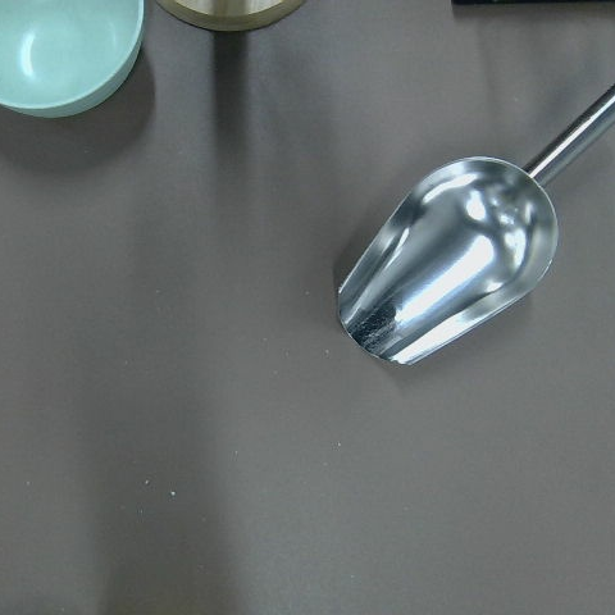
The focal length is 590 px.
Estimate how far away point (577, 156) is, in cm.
38.0
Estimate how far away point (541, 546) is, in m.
0.39
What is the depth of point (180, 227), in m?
0.42
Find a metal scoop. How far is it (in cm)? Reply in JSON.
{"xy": [467, 244], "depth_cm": 38.8}
